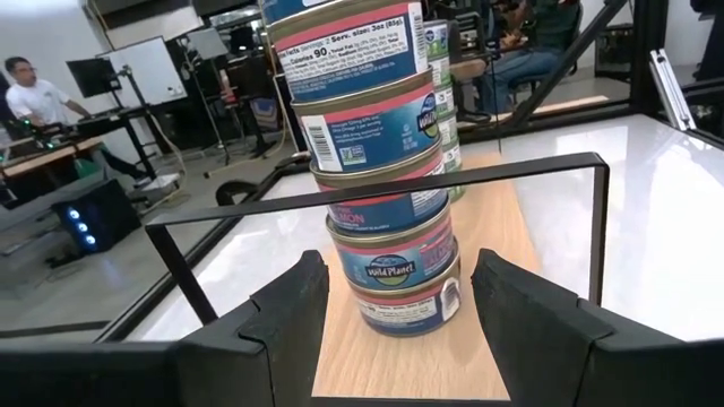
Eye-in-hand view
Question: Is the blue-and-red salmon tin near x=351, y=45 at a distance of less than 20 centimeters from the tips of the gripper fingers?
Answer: Yes

